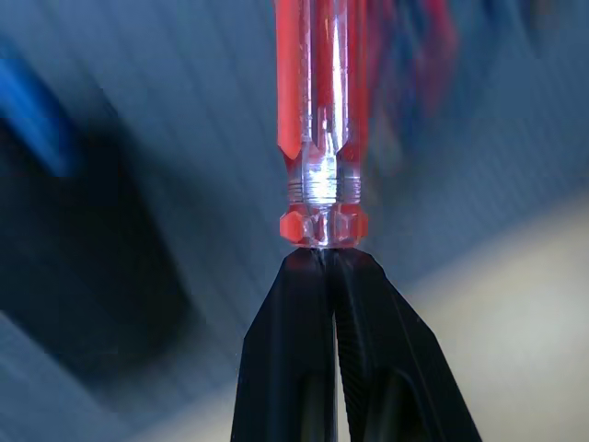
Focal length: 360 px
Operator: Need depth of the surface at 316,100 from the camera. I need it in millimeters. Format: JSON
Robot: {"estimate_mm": 91}
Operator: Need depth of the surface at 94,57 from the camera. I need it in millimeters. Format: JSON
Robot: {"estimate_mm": 171}
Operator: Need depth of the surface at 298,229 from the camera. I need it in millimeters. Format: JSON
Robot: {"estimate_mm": 95}
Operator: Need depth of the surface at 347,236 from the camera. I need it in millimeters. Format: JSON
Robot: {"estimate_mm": 92}
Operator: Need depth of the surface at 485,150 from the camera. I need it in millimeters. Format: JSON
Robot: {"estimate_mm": 284}
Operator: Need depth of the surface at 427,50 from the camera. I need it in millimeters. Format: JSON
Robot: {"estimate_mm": 223}
